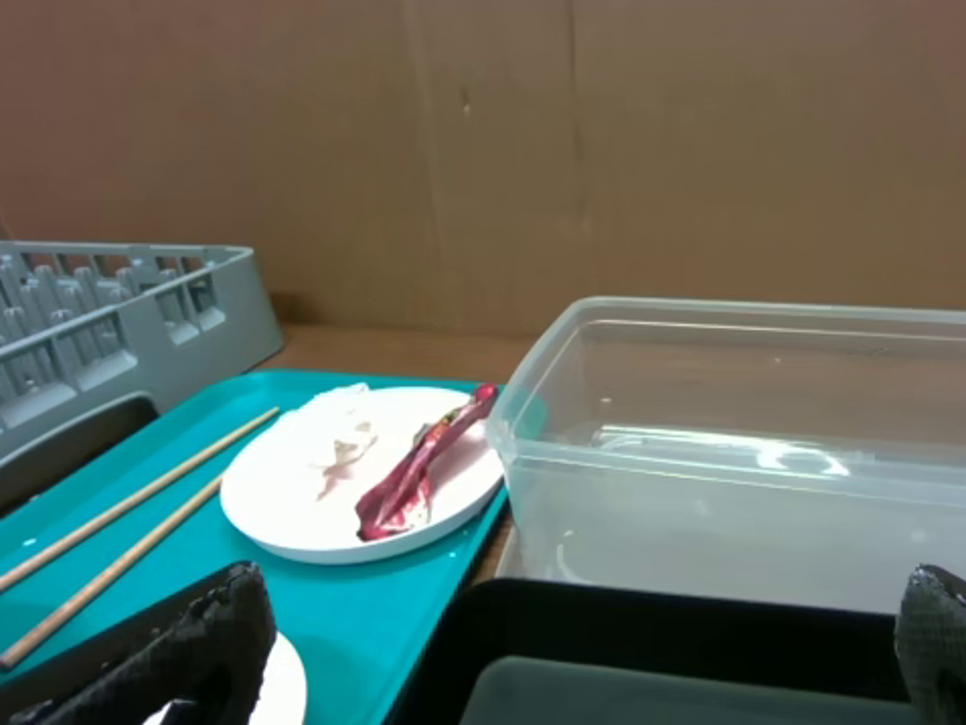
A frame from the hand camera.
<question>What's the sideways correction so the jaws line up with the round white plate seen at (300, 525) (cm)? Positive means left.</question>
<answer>+17.4</answer>
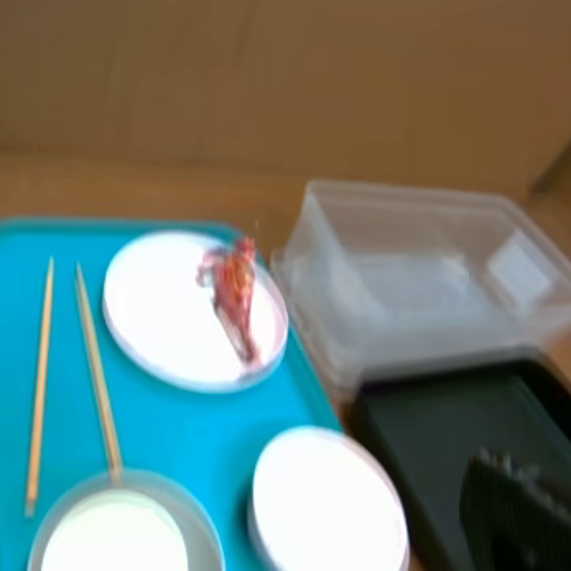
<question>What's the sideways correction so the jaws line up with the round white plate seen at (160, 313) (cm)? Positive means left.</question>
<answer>+4.7</answer>
